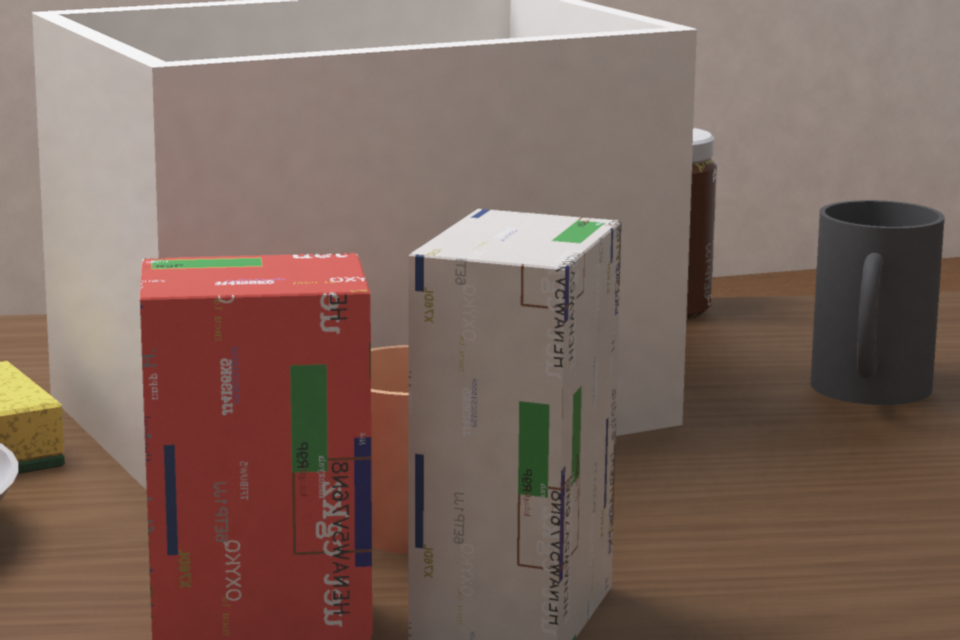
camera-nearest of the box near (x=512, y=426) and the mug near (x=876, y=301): the box
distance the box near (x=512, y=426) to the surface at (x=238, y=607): 13 cm
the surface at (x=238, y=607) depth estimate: 88 cm
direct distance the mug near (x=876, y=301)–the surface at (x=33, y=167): 271 cm
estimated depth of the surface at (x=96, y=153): 109 cm
